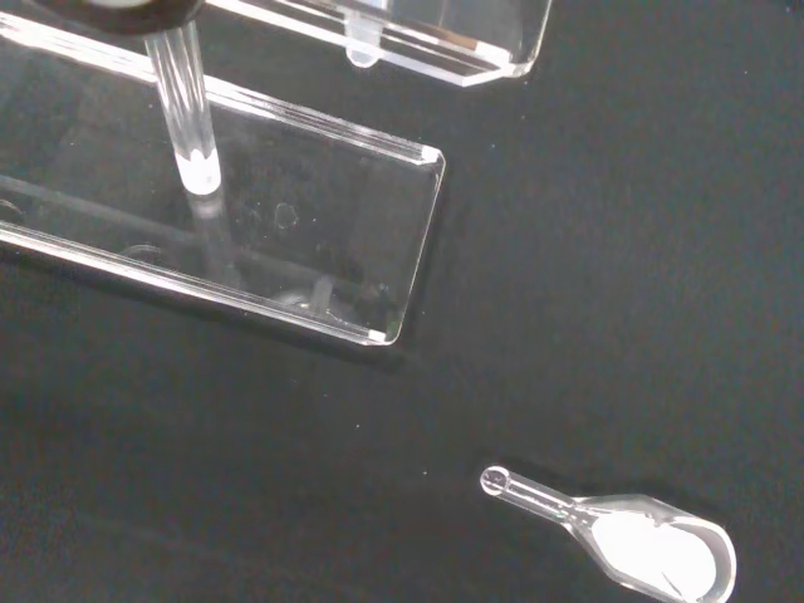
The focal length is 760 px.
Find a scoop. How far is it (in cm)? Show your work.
Position in the image: (666, 553)
Endpoints: (480, 478), (734, 580)
Size in pixels = sqrt((734 - 480)^2 + (580 - 478)^2) = 274 px
Physical size: about 10.8 cm
Depth = focal length * physical size / size in pixels = 760 * 10.8 / 274 = 30.0 cm
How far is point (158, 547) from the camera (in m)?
0.29
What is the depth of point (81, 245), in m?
0.32
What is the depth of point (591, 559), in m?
0.31
